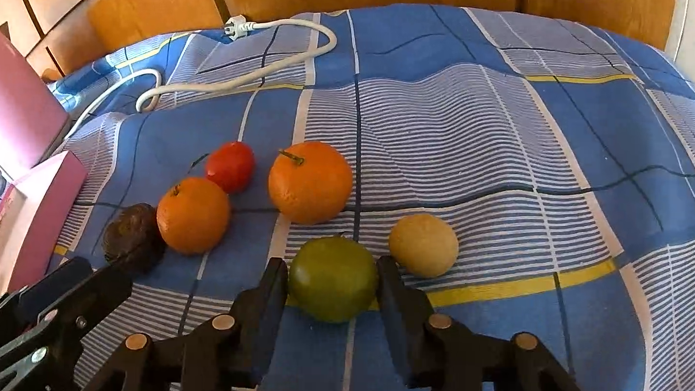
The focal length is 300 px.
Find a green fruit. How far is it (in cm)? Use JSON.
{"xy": [332, 275], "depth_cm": 9.8}
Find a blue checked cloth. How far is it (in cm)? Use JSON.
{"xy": [569, 155], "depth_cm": 13.4}
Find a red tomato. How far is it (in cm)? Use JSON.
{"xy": [228, 165], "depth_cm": 15.4}
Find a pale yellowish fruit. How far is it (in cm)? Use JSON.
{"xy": [423, 244], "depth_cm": 10.4}
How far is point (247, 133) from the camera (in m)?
0.190
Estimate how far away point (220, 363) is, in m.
0.062
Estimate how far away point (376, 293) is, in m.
0.105
